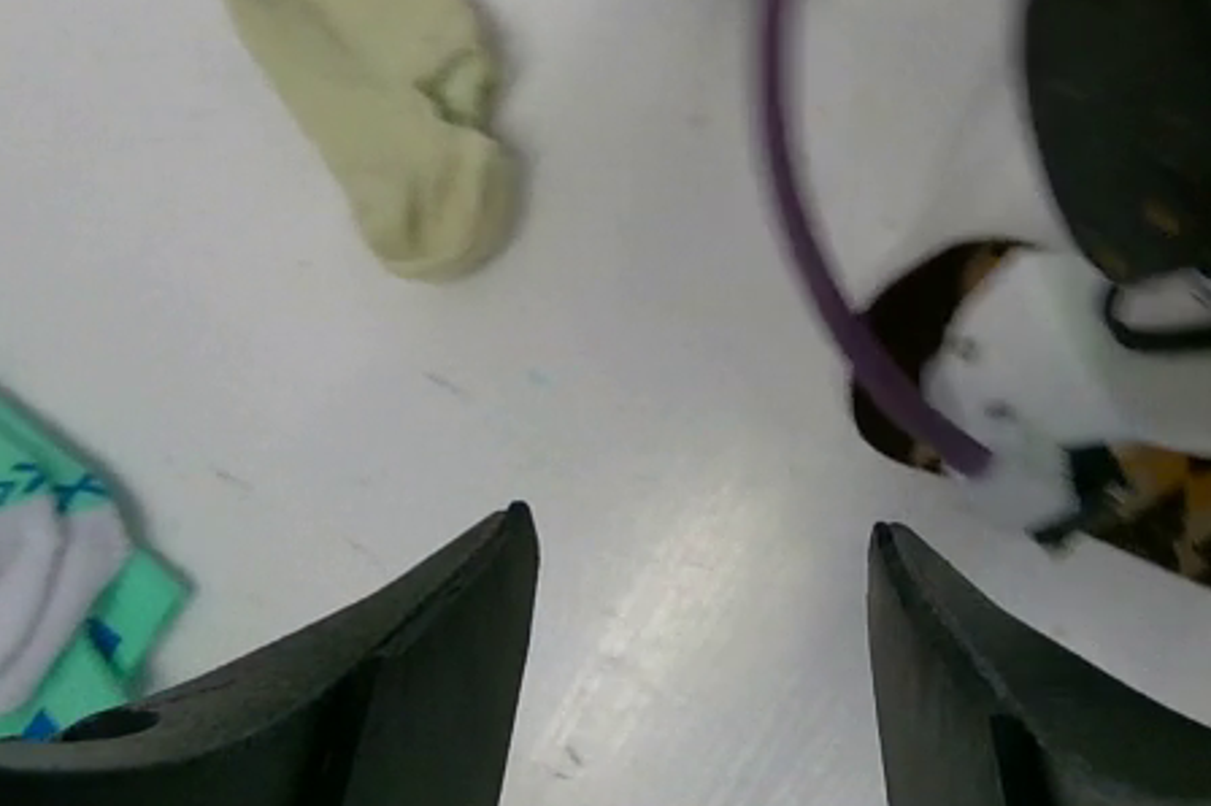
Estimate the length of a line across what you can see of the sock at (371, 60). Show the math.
Actual size ≈ 7.2 cm
Opposite edges: (292, 109), (469, 0)
Apparent size = √((469 − 292)² + (109 − 0)²) = 208 px
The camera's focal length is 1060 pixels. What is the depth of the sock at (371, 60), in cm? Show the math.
Depth = focal length × actual size / apparent size = 1060 × 7.2 / 208 = 36.7 cm
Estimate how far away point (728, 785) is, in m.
0.346
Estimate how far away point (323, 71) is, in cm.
36.4
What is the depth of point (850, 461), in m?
0.348
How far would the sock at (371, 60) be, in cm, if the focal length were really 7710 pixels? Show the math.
Depth = focal length × actual size / apparent size = 7710 × 7.2 / 208 = 266.9 cm
